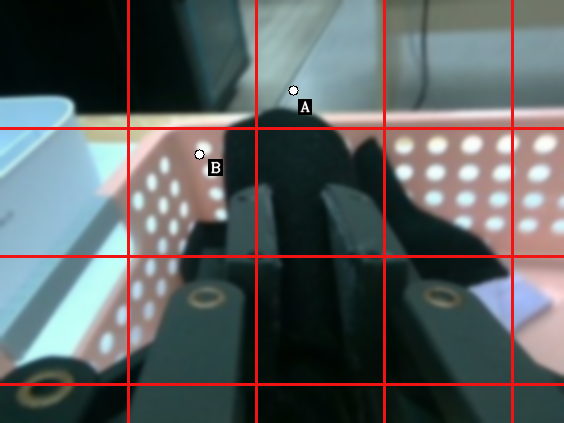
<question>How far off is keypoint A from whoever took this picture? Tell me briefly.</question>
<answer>1834 mm.</answer>
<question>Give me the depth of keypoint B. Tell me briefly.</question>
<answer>About 254 mm from the camera.</answer>
